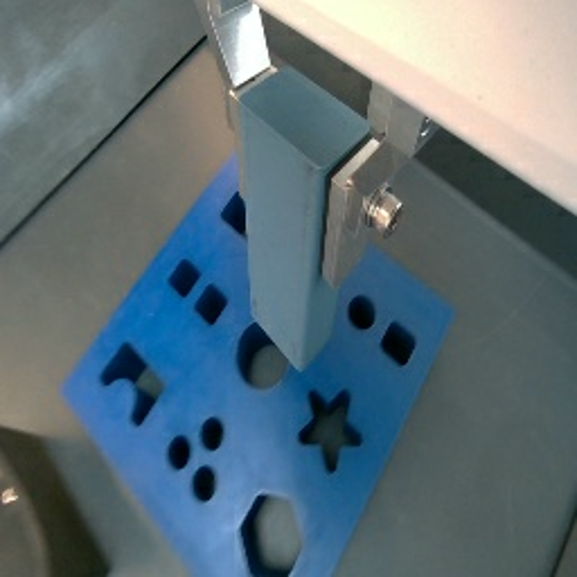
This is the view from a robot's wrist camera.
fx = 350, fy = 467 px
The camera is 12.4 inches above the tabletop.
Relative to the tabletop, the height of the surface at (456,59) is 10.4 inches.
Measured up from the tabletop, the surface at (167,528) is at 2.0 inches.
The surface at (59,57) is 2.3 inches above the tabletop.
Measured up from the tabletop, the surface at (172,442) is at 1.9 inches.
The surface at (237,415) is 2.0 inches above the tabletop.
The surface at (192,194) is 0.0 inches above the tabletop.
